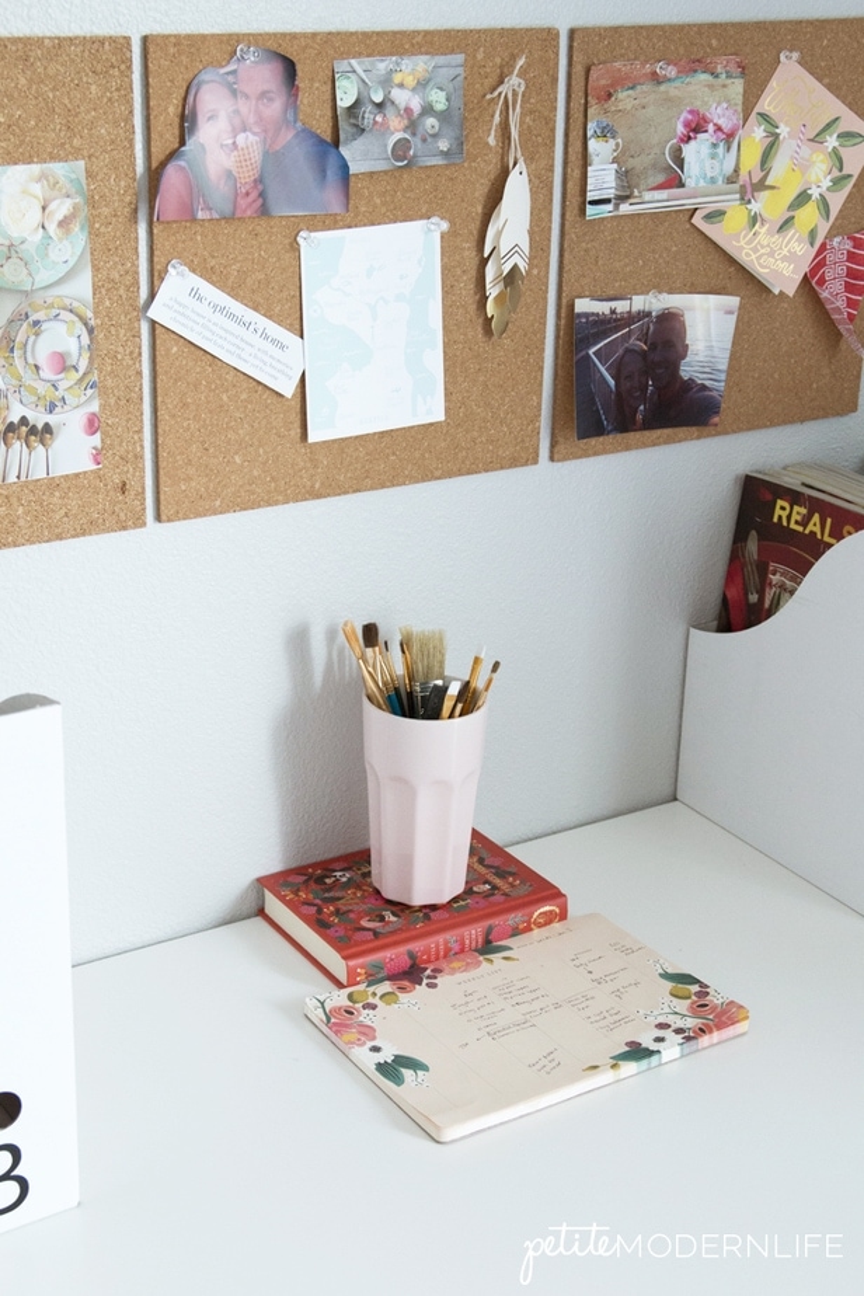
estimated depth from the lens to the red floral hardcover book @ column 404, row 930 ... 1.61 m
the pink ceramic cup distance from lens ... 1.61 m
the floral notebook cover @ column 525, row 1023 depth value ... 1.55 m
